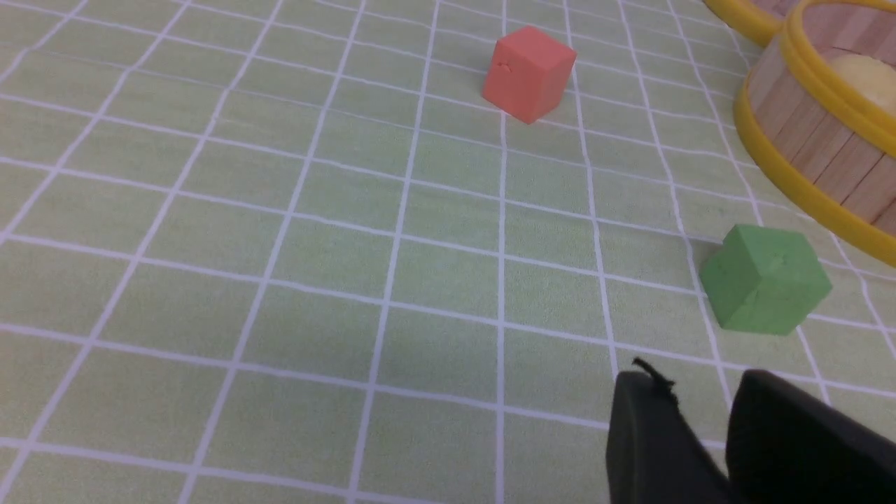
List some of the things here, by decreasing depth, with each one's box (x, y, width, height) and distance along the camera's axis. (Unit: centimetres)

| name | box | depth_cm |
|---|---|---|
| yellow-rimmed woven basket | [734, 0, 162, 267] | 35.0 |
| red cube | [482, 26, 95, 98] | 34.7 |
| green cube | [700, 225, 132, 110] | 26.4 |

